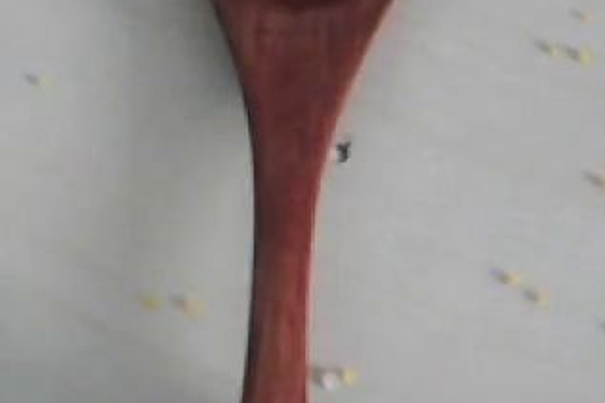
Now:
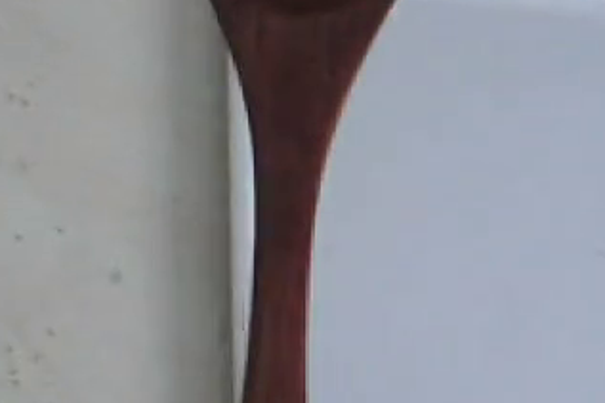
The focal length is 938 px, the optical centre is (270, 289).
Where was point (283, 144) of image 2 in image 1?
moved
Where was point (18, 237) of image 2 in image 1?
[590, 302]
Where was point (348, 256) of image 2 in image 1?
out of view
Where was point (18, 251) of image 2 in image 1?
[595, 330]
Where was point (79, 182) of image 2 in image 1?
out of view
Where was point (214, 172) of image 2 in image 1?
out of view
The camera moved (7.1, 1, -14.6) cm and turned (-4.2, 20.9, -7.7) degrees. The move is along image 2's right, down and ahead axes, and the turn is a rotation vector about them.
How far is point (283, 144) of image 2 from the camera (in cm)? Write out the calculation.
Same point in image 1: it moved, so can't triangulate
Estimated depth ≈ 10.9 cm
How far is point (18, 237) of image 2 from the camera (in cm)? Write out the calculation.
Same point in image 1: (590, 302)
Lens distortion: small
Corrected for the turn = (590, 302) rotated by (4.2, -20.9, 7.7) degrees = (237, 252)
Parallax in x = 237 - 18 = 219 px
Pixels from centre = 237 - 270 = -33 px
Depth = (focal length · move right - pixels from centre · move ahead) / parallax = (938 · 7.1 - (-33) · (-14.6)) / 219 = (6659.8 - 481.8) / 219 = 6178 / 219 = 28.2 cm
